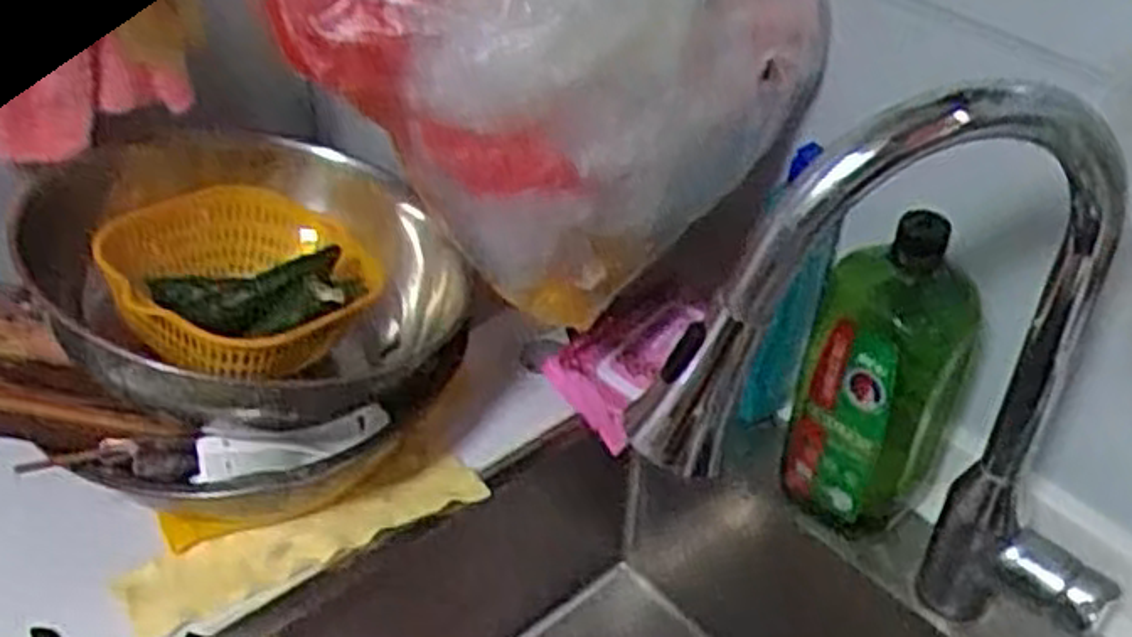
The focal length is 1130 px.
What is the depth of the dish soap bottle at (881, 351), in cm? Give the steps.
Opposite edges: (936, 212), (831, 526)
Real size ~ 22.3 cm
Size in the image = sqrt((936 - 831)**2 + (526 - 212)**2) = 331 px
Depth = focal length * real size / size in the image = 1130 * 22.3 / 331 = 76.1 cm
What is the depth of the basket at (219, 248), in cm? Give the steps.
Opposite edges: (98, 270), (385, 270)
Real size ~ 20.5 cm
Size in the image = 385 - 98 = 287 px
Depth = focal length * real size / size in the image = 1130 * 20.5 / 287 = 80.7 cm
